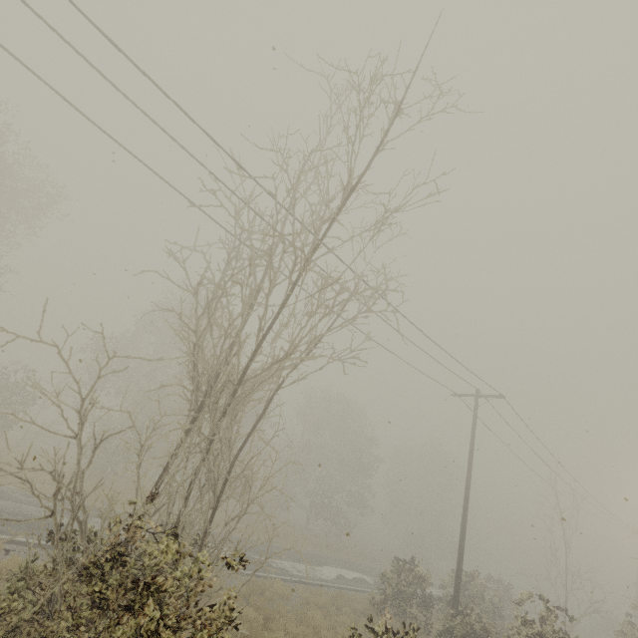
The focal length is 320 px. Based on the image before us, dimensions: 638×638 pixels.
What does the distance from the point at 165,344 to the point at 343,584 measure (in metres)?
24.1

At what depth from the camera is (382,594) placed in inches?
626

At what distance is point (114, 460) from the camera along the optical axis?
24062mm

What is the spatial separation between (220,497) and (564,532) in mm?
26564

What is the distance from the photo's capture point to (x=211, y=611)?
3.79 meters

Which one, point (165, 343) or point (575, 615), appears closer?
point (165, 343)

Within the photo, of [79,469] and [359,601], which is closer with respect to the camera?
[79,469]

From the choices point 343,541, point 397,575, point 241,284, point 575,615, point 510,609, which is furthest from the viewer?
point 575,615

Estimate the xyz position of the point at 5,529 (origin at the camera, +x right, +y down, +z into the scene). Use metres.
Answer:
(-10.86, 7.30, 11.05)

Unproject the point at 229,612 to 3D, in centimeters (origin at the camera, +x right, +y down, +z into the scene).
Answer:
(-110, 361, 392)

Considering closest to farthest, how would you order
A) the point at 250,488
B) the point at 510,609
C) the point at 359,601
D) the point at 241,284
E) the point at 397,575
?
the point at 241,284, the point at 250,488, the point at 397,575, the point at 359,601, the point at 510,609

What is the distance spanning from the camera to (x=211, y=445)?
22.7 feet

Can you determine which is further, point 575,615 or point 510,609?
point 575,615

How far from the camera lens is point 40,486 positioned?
18.0 m

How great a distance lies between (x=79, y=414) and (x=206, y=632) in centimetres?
496

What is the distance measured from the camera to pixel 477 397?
18.2m
